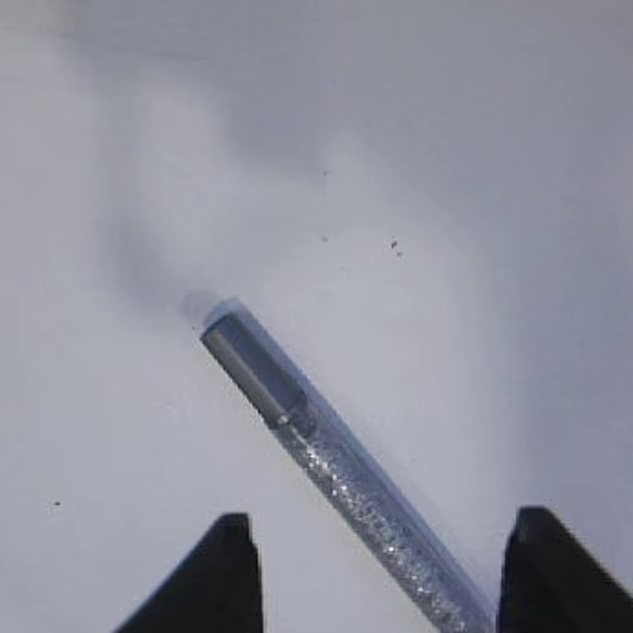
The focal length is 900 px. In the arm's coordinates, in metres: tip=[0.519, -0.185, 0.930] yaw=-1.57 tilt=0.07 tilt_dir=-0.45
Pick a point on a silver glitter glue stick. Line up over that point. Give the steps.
Silver glitter glue stick: at (348, 485)
Spot straight below the gripper: (352, 269)
Offset right in the image: about -0.002 m
Offset up in the image: about -0.059 m
Image right, in the arm's axes = (cos(yaw), sin(yaw)) = (cos(-1.57), sin(-1.57)) = (0.001, -1.000)
Image up, in the arm's axes = (-sin(yaw), cos(yaw)) = (1.000, 0.001)
Move = offset right * image right + offset up * image up = -0.002 * (0.001, -1.000) + (-0.059) * (1.000, 0.001) = (-0.059, 0.002) m
New position = tip + move = (0.519, -0.185) + (-0.059, 0.002) = (0.460, -0.183) m
Length of the move = sqrt((-0.059)^2 + 0.002^2) = 0.059 m
Lined up before the move (within 0.02 m)? 0.059 >= 0.02, so no
